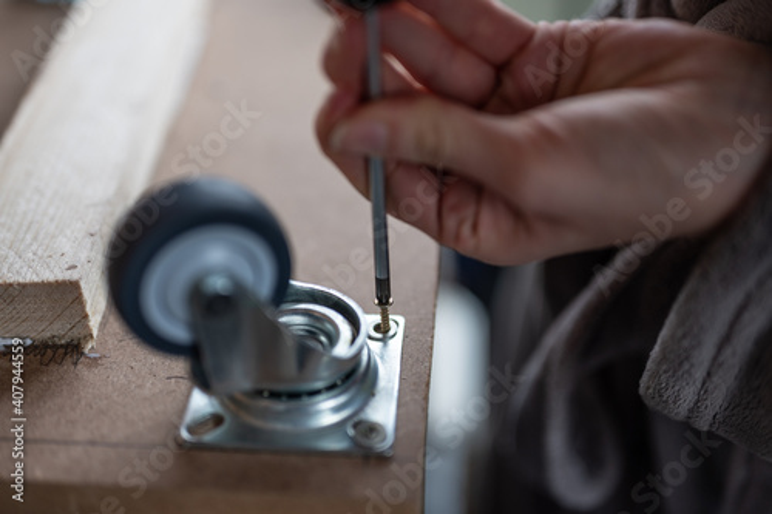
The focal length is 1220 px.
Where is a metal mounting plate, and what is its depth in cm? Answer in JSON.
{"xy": [309, 414], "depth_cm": 35.8}
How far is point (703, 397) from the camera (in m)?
0.391
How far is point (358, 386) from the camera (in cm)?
36.7
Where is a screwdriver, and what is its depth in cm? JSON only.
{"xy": [377, 176], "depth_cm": 34.5}
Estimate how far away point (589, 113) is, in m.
0.352
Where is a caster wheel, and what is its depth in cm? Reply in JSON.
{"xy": [192, 255], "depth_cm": 31.5}
